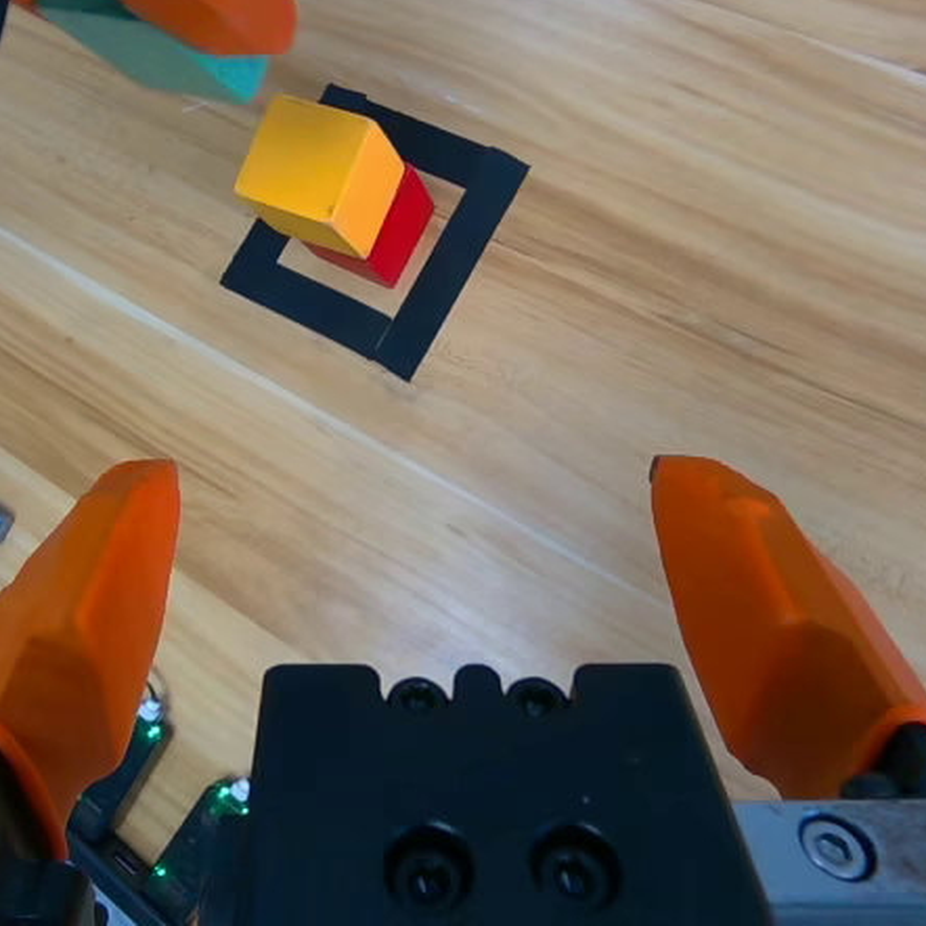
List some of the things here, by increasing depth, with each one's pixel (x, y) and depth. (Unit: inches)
yellow cube: [327, 177]; 10.7 in
red cube: [411, 210]; 12.8 in
black tape square: [491, 179]; 13.5 in

